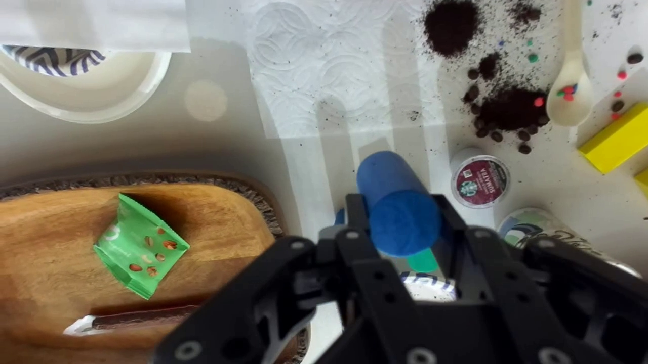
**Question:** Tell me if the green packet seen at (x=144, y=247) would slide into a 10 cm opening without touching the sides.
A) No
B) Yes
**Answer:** B

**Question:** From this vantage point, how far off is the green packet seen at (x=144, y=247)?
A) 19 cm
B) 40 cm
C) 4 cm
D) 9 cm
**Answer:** B

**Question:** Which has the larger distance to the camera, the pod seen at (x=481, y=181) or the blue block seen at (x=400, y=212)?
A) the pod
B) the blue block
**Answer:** A

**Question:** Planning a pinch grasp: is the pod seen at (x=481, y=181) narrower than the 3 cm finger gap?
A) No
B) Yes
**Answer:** A

